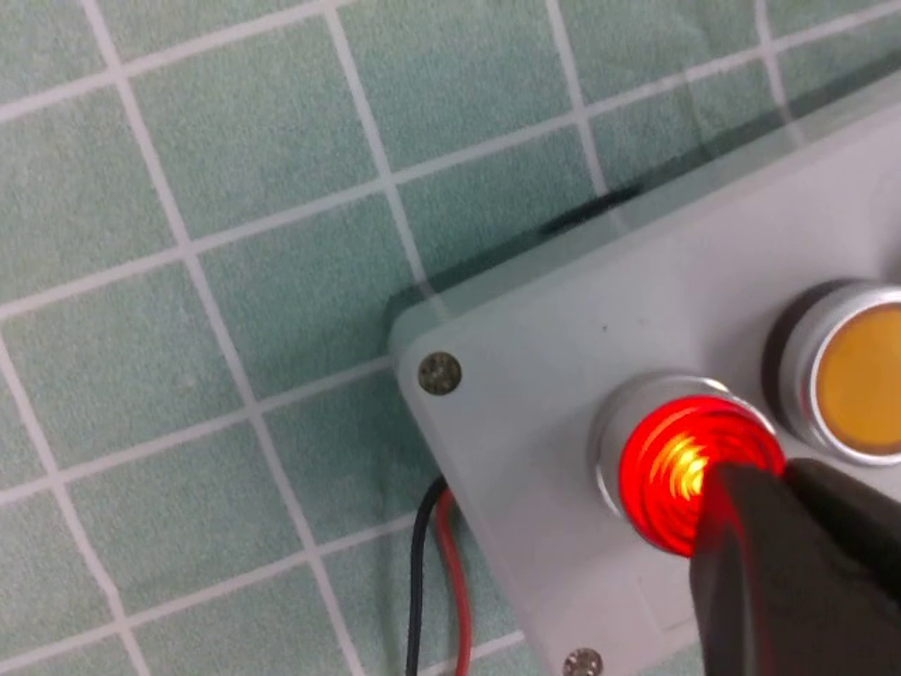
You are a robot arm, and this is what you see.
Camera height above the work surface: 8 inches.
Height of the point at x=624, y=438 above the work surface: 3 inches.
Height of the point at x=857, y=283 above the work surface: 3 inches.
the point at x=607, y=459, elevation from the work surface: 3 inches.
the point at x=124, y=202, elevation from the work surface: 0 inches.
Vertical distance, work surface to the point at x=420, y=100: 0 inches.
